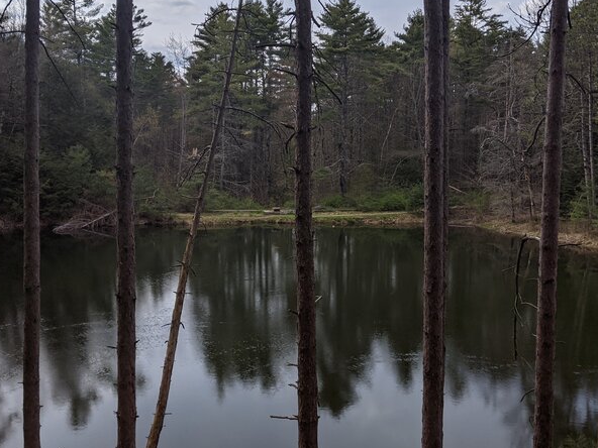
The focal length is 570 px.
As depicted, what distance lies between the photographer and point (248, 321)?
1460 centimetres

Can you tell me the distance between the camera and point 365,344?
12.7 m

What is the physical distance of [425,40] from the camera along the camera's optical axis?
4687mm

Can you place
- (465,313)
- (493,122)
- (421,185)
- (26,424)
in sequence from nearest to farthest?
(26,424) → (465,313) → (493,122) → (421,185)

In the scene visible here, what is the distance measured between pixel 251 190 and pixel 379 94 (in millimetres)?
11083

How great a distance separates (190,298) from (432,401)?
41.7 feet

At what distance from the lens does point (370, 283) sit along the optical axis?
61.2 ft

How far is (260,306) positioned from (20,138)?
65.5ft

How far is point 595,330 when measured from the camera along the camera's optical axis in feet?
43.4

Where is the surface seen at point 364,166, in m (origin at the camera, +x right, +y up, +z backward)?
(4.52, 3.96, -38.98)

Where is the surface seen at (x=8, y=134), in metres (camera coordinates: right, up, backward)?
(-15.61, 4.82, -30.82)

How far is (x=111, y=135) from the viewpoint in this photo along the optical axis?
112 feet

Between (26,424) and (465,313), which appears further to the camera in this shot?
(465,313)

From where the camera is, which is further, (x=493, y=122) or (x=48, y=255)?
(x=493, y=122)

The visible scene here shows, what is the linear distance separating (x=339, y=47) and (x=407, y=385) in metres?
29.1

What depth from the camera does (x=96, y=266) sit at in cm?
2106

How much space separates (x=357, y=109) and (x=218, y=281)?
2296cm

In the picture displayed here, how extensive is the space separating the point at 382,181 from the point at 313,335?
34081 millimetres

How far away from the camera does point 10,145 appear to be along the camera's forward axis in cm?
2831

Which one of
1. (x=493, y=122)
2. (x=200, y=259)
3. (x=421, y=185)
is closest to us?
(x=200, y=259)

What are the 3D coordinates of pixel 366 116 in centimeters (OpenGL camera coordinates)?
(473, 756, -3946)

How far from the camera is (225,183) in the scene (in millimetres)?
38282

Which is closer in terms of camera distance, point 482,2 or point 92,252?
point 92,252
